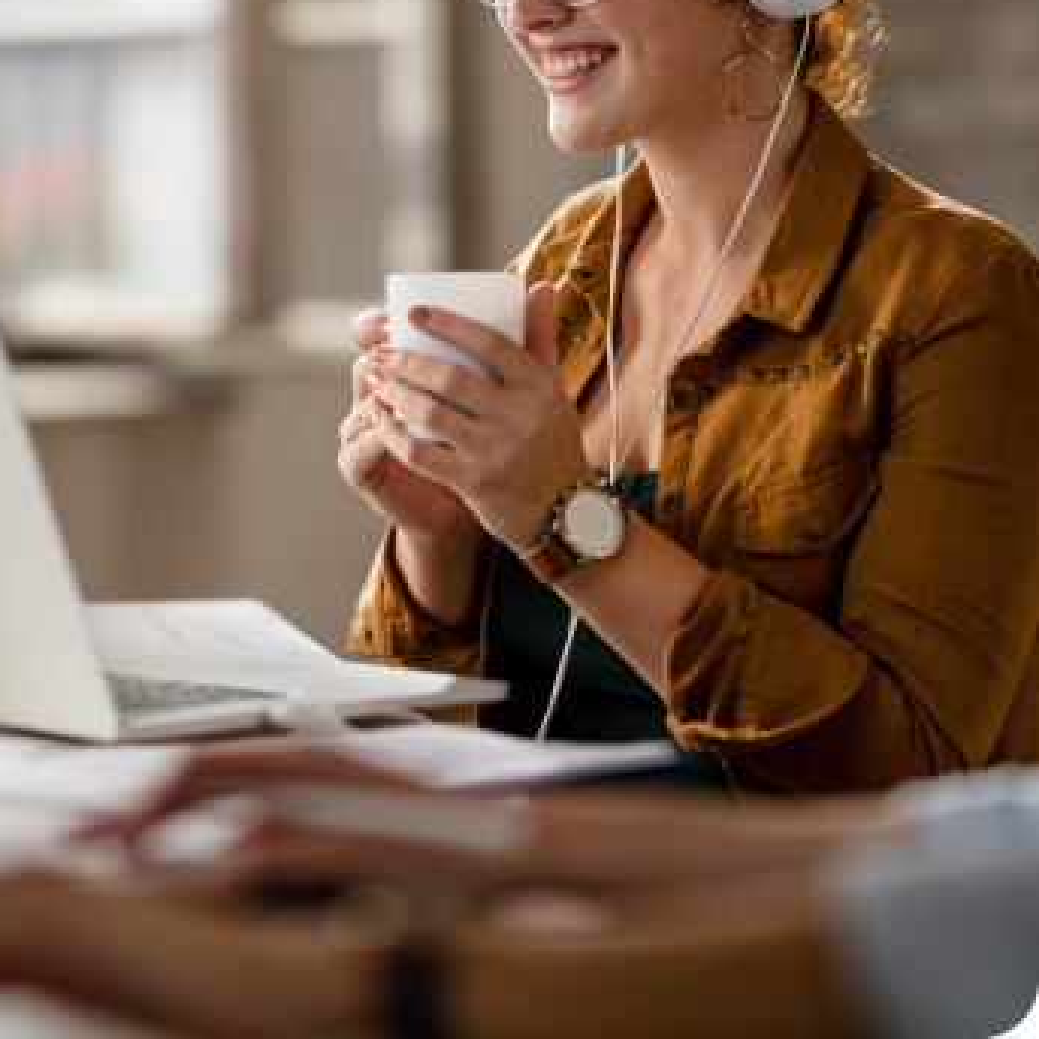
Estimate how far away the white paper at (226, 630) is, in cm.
262.5
